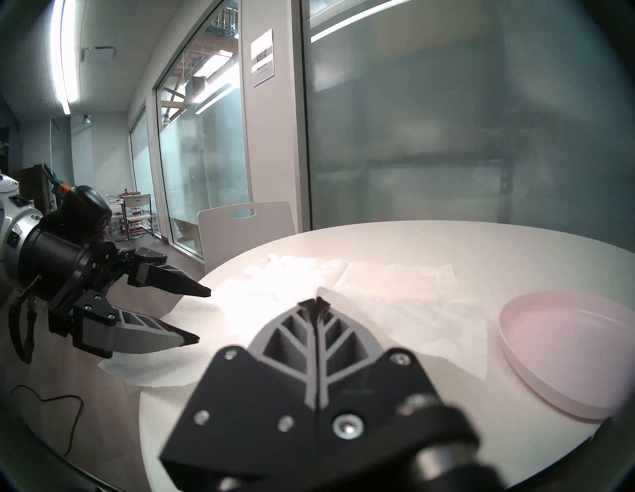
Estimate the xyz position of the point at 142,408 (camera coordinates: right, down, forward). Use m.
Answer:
(-0.122, 0.119, 0.141)

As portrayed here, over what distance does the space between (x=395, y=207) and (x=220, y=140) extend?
1.662 m

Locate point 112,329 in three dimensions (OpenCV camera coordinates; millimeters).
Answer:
(-139, 62, 145)

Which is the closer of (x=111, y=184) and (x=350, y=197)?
(x=350, y=197)

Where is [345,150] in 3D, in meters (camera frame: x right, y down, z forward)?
(0.149, -0.428, 1.129)

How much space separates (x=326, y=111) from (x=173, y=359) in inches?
48.44

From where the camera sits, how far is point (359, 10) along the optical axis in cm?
90.4

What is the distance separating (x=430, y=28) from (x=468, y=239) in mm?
814

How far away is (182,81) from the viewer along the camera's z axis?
2.443m

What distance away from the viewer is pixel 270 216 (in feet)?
3.747

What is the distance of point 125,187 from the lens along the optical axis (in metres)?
4.899

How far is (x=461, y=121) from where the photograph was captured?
30.06 inches

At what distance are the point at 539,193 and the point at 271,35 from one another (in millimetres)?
1494

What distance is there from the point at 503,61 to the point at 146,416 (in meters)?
1.108

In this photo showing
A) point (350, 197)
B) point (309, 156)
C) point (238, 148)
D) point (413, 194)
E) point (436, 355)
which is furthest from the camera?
point (238, 148)

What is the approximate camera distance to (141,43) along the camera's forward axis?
106.74 inches

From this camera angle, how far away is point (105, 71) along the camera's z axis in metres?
3.100

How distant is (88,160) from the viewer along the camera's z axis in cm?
427.0

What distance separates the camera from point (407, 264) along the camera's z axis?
395 millimetres

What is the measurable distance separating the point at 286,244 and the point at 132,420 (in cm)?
108.4

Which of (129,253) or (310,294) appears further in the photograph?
(310,294)

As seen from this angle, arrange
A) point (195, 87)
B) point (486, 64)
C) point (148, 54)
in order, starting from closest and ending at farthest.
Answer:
point (486, 64), point (195, 87), point (148, 54)

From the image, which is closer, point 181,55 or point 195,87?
point 195,87
